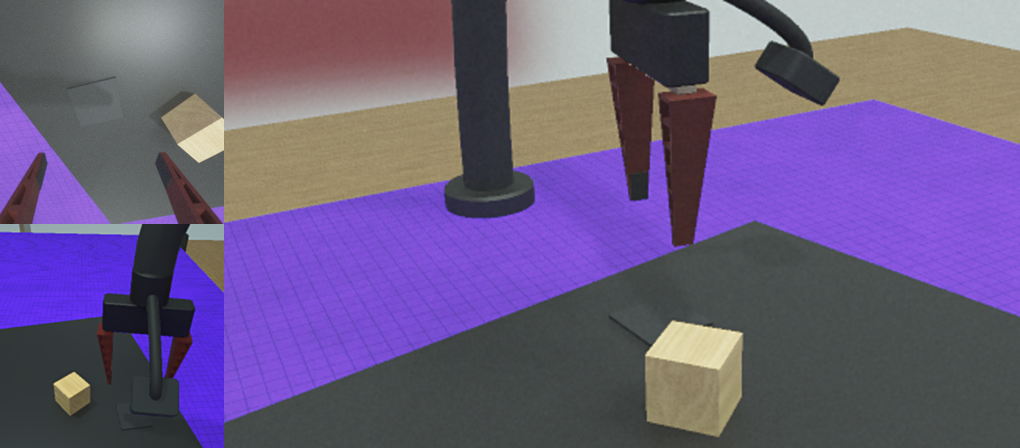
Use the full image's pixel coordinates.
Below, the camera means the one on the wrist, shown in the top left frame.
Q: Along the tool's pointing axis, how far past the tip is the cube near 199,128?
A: Around 1.5 in
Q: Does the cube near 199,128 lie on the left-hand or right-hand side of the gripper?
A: Right
